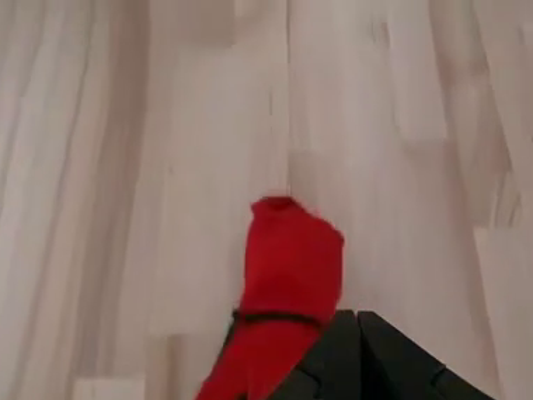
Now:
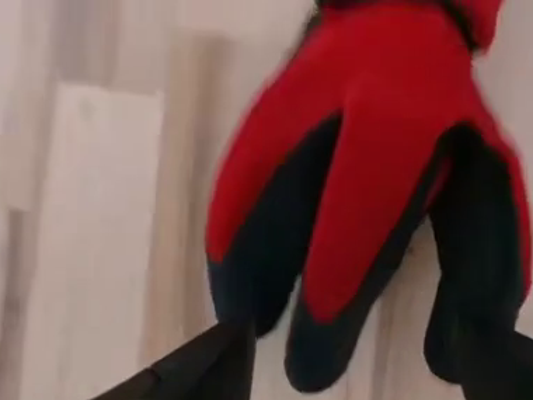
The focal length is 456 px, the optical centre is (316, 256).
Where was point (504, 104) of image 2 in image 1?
hidden
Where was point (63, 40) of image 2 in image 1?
[79, 351]
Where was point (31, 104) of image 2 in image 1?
[57, 395]
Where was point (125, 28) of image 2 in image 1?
[118, 338]
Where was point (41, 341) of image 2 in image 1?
out of view
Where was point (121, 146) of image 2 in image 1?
out of view
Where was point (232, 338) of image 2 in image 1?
on the gripper
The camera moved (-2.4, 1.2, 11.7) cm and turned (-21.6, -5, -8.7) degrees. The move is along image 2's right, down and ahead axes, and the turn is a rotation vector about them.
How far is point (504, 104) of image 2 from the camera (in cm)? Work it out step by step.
In image 1: hidden, so can't triangulate
Depth: about 18.6 cm
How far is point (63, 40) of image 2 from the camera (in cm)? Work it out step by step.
In image 1: (79, 351)
Lens distortion: small
With the camera's turn undone = (79, 351) rotated by (21.6, 5, 8.7) degrees = (128, 144)
Parallax in y = 144 - 40 = 104 px
Pixels from centre = 144 - 256 = -112 px
Depth = (focal length * move down - pixels from centre * move ahead) / parallax = (456 * 1.2 - (-112) * 11.7) / 104 = (547.2 - (-1310.4)) / 104 = 1857.6 / 104 = 17.9 cm
